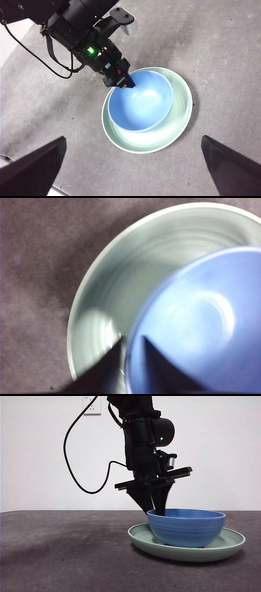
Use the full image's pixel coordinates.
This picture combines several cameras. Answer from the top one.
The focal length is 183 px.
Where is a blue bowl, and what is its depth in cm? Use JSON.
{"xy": [141, 101], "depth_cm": 41.8}
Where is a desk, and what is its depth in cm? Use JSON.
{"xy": [228, 48], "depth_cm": 40.4}
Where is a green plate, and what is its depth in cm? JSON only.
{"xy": [179, 110], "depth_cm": 37.7}
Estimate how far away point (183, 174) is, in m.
0.322
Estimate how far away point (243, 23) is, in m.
0.421
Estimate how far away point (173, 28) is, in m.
0.493
